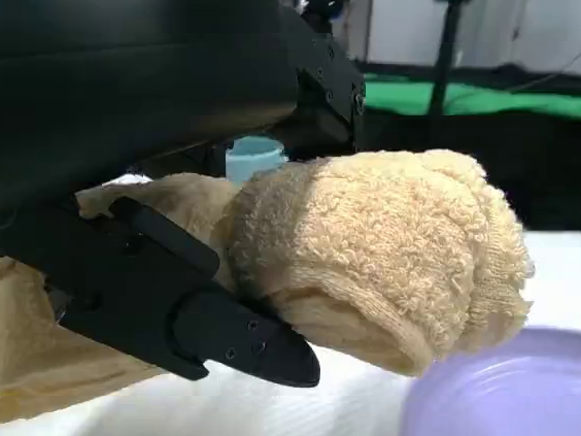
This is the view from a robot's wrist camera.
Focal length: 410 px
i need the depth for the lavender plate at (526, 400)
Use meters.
0.211 meters
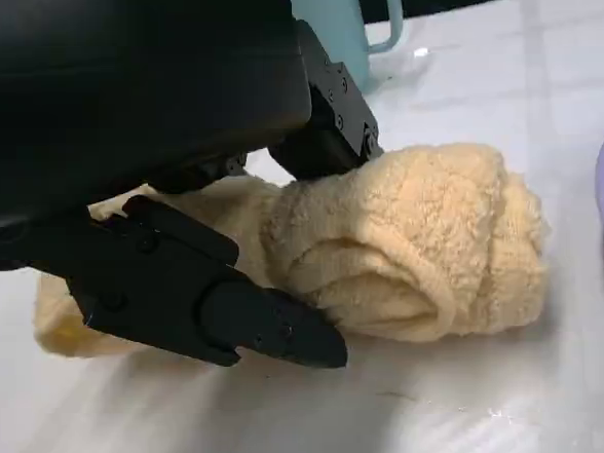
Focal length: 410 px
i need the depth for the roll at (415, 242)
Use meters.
0.111 meters
